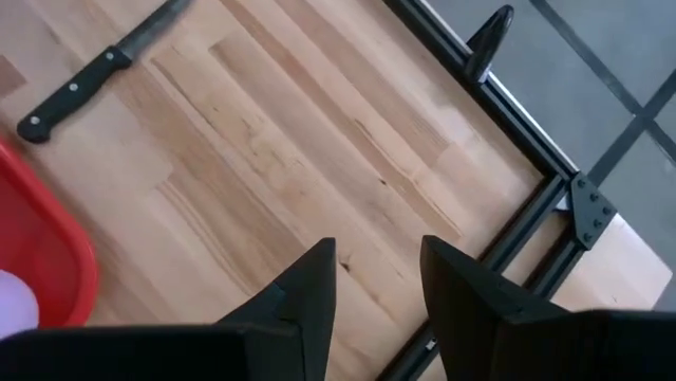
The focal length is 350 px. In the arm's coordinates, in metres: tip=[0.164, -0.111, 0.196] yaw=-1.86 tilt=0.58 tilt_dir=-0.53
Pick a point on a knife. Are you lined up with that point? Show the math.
Knife: at (69, 98)
Going straight down, the gripper lands at: (319, 259)
Gap right in the picture ~ -0.214 m
Gap up in the picture ~ 0.128 m
Picture right, in the arm's axes = (cos(yaw), sin(yaw)) = (cos(-1.86), sin(-1.86)) = (-0.285, -0.958)
Picture up, in the arm's axes = (-sin(yaw), cos(yaw)) = (0.958, -0.285)
Move = gap right * picture right + gap up * picture up = -0.214 * (-0.285, -0.958) + 0.128 * (0.958, -0.285) = (0.184, 0.169) m
Goal = tip + move = (0.164, -0.111) + (0.184, 0.169) = (0.348, 0.058) m
Length of the move = sqrt(0.184**2 + 0.169**2) = 0.250 m
Lined up (within 0.02 m)? 0.250 >= 0.02, so no
